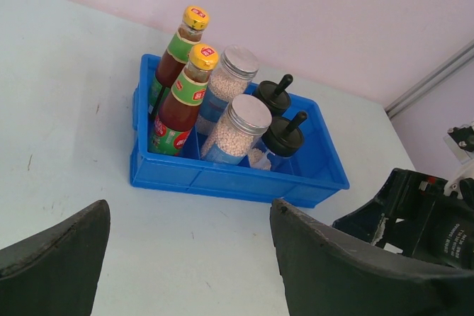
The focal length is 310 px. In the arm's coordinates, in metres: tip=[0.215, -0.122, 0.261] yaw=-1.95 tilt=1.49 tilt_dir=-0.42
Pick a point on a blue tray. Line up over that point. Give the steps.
Blue tray: at (317, 182)
Spot straight below the gripper: (106, 305)
Gap right in the picture: about 0.280 m
Gap up in the picture: about 0.179 m
Picture right, in the arm's axes = (cos(yaw), sin(yaw)) = (cos(-1.95), sin(-1.95)) = (-0.370, -0.929)
Picture up, in the arm's axes = (-sin(yaw), cos(yaw)) = (0.929, -0.370)
Move = gap right * picture right + gap up * picture up = 0.280 * (-0.370, -0.929) + 0.179 * (0.929, -0.370) = (0.063, -0.326) m
Target = tip + move = (0.215, -0.122) + (0.063, -0.326) = (0.278, -0.448) m
Distance to move = sqrt(0.063^2 + (-0.326)^2) = 0.332 m
Lined up before moving (within 0.02 m)? 0.332 >= 0.02, so no
